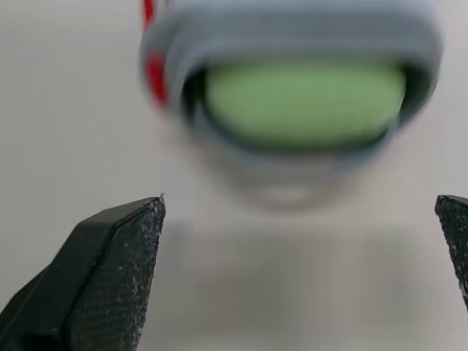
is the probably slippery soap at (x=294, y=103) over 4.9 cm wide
no
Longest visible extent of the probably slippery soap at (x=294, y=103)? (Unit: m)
0.047 m
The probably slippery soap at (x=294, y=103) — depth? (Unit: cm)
9.4 cm
